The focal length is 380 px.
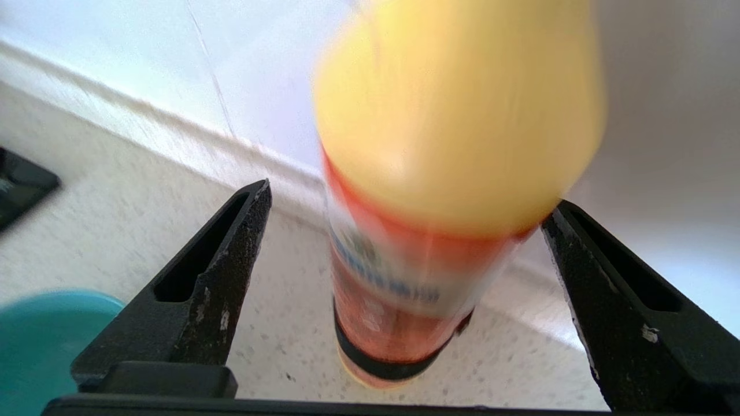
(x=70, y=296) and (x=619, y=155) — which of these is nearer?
(x=619, y=155)

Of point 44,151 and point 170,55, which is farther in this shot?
point 44,151

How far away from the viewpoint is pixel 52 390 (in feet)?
0.69

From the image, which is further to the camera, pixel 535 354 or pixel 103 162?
pixel 103 162

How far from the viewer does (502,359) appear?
0.24 m

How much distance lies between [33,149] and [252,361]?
270 mm

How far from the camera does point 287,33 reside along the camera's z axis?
181 millimetres

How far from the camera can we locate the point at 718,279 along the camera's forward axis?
165 millimetres

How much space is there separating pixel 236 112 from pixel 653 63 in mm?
223

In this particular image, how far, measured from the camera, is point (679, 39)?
10.9 centimetres

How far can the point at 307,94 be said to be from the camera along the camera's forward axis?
207mm

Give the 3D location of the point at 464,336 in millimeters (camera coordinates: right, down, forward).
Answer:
(63, 83, 251)

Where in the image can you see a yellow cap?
(455, 123)

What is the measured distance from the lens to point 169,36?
224mm

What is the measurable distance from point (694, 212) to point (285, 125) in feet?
0.68

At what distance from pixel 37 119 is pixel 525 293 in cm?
42.8

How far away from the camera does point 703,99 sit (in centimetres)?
11.7

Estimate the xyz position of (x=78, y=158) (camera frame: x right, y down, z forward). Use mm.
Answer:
(-244, -45, 315)
